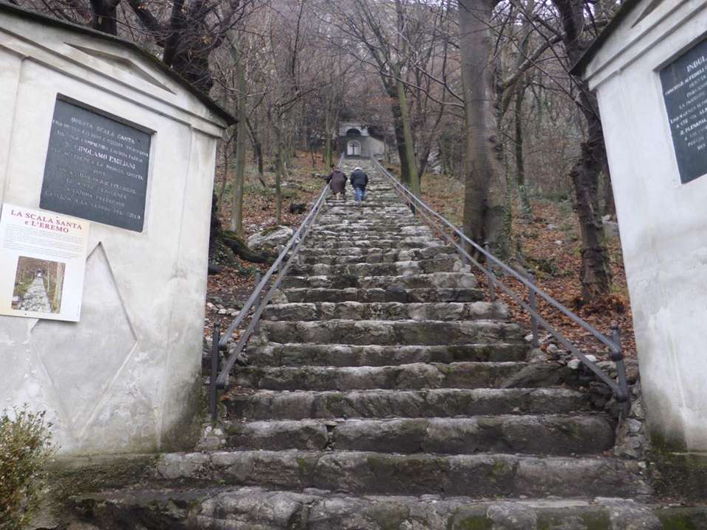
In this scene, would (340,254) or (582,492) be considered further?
(340,254)

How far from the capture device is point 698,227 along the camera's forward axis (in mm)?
3111

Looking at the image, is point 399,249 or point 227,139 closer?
point 399,249

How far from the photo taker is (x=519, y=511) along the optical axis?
2867 millimetres

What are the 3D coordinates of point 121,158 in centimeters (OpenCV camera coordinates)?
(-179, -82, 411)

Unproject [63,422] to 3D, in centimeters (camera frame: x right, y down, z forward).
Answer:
(-188, 102, 346)

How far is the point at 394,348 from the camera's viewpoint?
4948 millimetres

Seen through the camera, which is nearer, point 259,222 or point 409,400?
point 409,400

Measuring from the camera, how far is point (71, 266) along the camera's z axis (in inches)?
144

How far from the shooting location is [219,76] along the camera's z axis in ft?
33.0

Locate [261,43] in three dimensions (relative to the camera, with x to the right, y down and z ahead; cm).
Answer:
(-242, -586, 1380)

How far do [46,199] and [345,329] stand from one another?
9.56ft

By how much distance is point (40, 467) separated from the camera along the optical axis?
2.59m

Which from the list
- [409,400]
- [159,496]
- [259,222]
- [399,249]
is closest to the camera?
[159,496]

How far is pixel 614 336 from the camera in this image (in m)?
3.75

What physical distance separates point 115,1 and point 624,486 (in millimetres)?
7197

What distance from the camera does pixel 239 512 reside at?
3.19m

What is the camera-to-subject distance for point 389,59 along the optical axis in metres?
15.0

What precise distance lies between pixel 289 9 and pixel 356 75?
32.1 feet

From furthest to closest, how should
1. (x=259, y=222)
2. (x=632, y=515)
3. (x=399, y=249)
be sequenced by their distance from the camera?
(x=259, y=222) > (x=399, y=249) > (x=632, y=515)

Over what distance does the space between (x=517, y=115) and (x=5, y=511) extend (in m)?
16.2

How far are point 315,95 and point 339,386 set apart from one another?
2111cm

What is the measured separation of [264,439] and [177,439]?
0.65m
